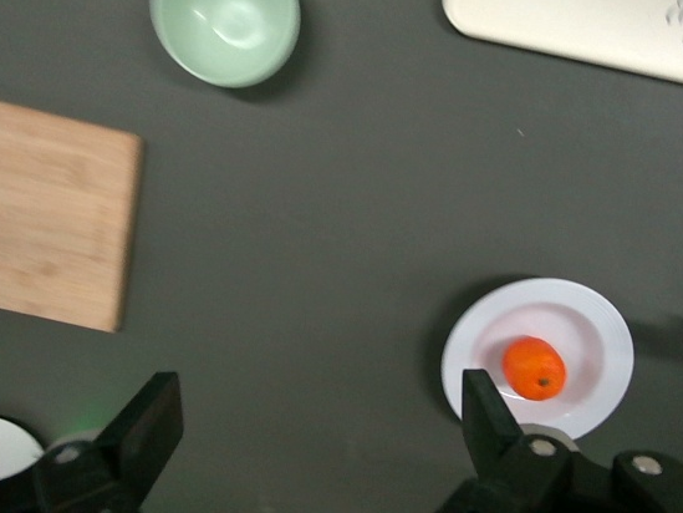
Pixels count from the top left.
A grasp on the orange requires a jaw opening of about 6 centimetres.
